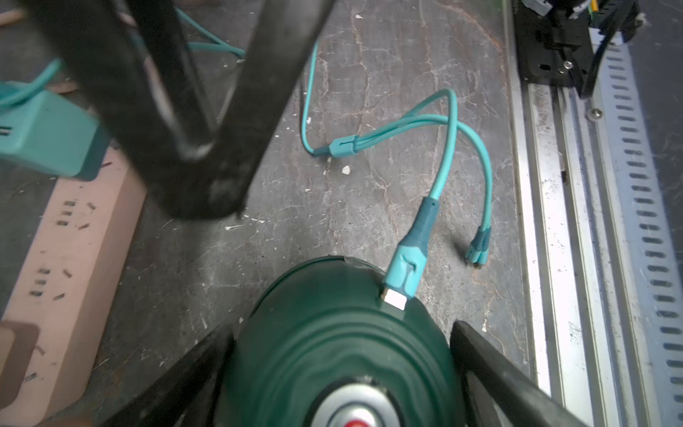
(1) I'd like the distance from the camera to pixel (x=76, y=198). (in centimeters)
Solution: About 16.3 cm
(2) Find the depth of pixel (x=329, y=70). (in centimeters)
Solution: About 22.9 cm
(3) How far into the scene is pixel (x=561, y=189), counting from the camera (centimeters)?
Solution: About 21.3 cm
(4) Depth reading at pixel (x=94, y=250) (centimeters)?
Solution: About 15.6 cm
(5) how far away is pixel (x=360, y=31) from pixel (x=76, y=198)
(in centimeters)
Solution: About 26.8 cm
